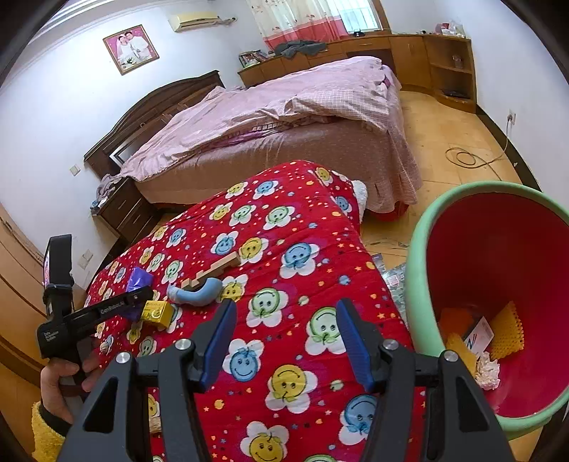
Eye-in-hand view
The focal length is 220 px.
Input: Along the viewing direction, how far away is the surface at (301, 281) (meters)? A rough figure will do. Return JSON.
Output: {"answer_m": 0.18}
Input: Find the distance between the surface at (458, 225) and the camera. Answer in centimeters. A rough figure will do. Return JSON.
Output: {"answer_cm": 18}
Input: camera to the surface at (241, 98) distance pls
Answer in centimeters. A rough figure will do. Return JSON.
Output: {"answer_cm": 155}
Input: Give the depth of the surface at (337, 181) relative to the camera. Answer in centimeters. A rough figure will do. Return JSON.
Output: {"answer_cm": 37}
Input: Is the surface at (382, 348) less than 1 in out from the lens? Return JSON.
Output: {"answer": false}
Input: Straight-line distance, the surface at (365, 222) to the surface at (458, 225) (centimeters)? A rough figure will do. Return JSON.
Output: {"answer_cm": 76}
